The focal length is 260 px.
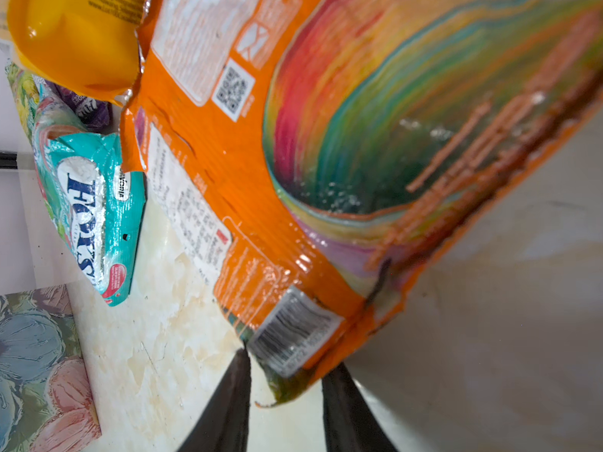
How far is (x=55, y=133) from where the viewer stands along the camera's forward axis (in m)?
0.162

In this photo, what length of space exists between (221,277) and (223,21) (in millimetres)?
76

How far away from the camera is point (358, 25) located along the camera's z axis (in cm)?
5.8

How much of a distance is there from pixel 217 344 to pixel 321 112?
0.135m

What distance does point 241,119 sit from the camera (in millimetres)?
72

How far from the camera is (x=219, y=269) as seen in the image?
90 millimetres

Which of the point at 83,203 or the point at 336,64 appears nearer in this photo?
the point at 336,64

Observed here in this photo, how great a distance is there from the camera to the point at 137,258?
0.663ft

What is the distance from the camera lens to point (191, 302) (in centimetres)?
15.9

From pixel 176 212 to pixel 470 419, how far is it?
115 mm

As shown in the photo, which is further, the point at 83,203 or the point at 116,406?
the point at 116,406

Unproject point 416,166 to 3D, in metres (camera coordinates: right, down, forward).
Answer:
(0.024, -0.012, 0.056)

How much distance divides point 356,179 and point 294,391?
69 mm

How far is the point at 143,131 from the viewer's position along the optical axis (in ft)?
0.340

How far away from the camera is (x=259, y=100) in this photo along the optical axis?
69 mm

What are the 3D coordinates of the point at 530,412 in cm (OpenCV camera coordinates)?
(5.7, 4.3, 7.1)

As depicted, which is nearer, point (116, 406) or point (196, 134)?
point (196, 134)

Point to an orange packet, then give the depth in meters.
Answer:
(285, 196), 0.069 meters
